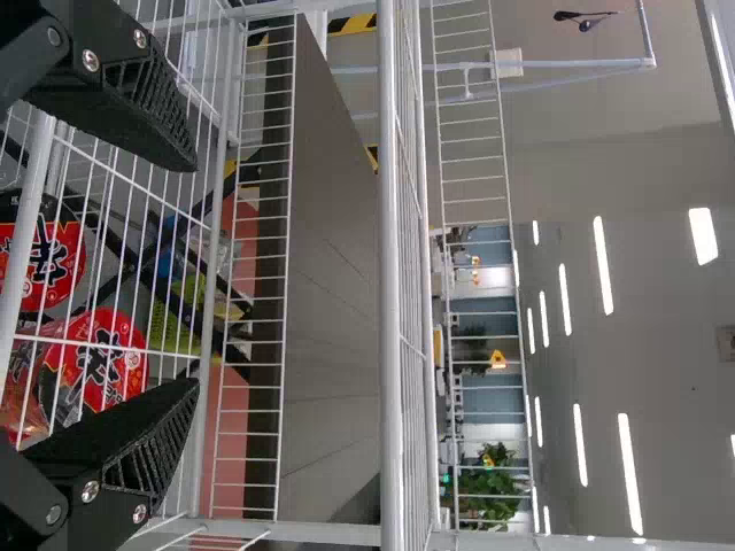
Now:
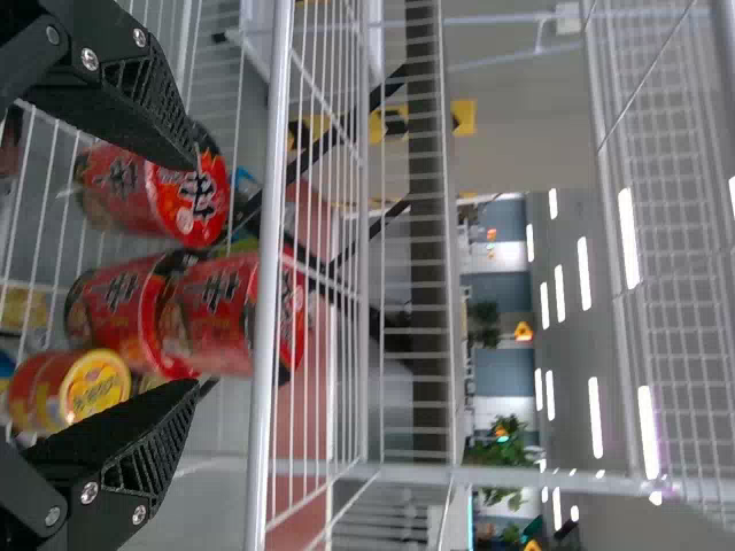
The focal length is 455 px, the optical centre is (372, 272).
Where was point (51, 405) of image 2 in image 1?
hidden
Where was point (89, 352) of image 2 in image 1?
hidden
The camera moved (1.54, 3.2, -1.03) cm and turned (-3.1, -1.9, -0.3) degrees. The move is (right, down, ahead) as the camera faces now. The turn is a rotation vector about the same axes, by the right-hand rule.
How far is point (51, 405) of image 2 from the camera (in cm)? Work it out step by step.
In image 1: hidden, so can't triangulate
Depth by eye ≈ 37.5 cm
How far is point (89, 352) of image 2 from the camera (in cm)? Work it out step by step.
In image 1: hidden, so can't triangulate
Depth by eye ≈ 40.6 cm
